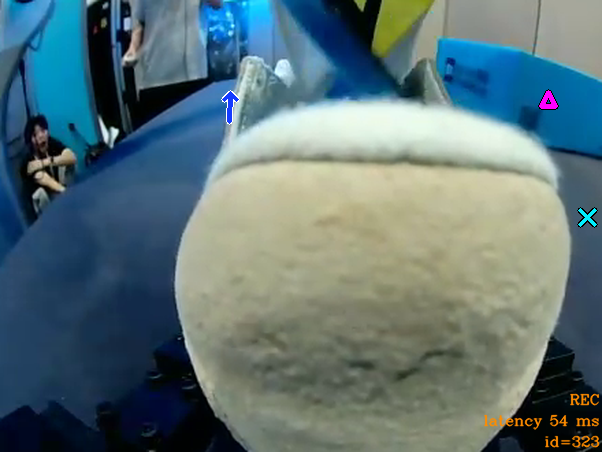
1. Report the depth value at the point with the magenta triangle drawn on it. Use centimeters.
Approx. 26.8 cm.
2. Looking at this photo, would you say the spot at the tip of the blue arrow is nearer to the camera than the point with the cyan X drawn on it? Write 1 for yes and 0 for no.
0
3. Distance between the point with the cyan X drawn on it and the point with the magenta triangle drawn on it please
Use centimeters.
Approx. 20.9 cm.
